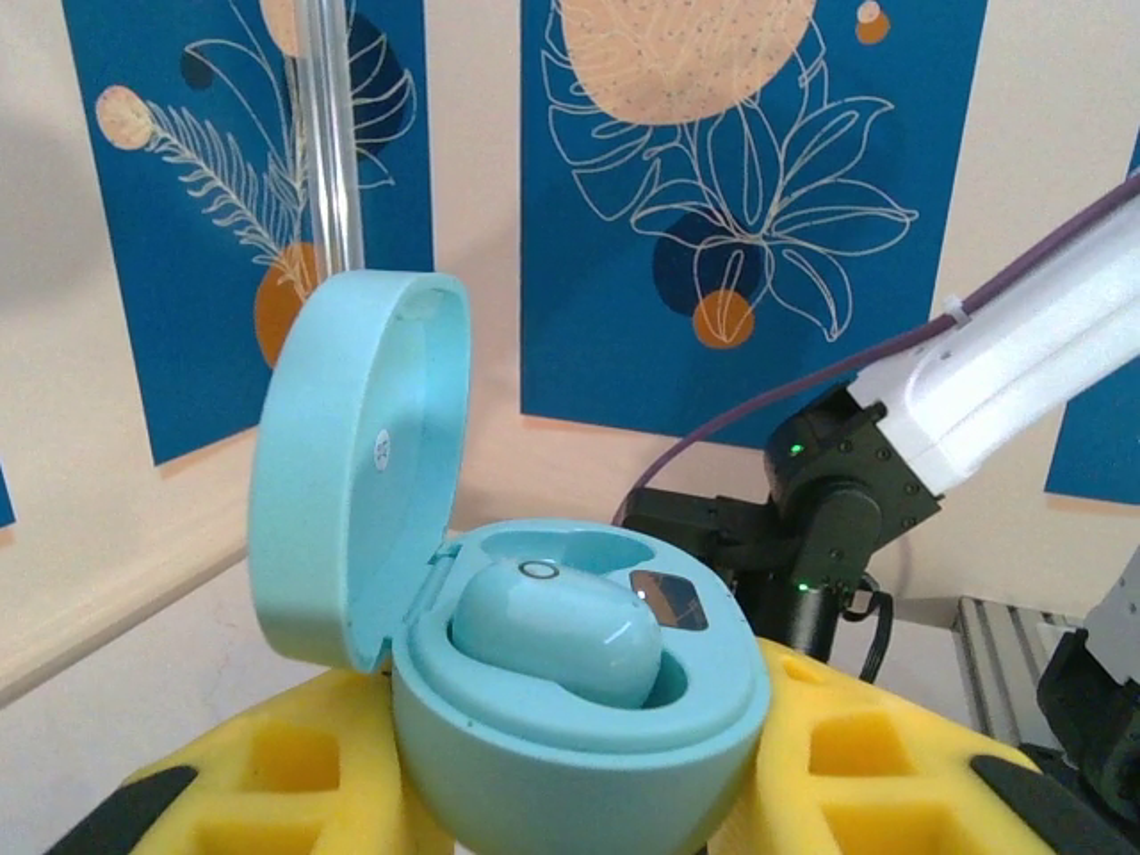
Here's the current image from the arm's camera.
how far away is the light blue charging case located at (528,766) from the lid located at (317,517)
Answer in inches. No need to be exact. That's roughly 1in.
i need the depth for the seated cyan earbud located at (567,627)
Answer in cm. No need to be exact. That's 6cm.
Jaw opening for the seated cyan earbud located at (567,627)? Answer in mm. Somewhere near 11mm.
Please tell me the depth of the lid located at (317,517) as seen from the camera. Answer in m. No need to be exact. The depth is 0.06m.
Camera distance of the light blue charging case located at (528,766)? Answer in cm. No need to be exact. Somewhere near 6cm.
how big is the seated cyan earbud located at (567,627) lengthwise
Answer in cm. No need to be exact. It comes to about 2cm.
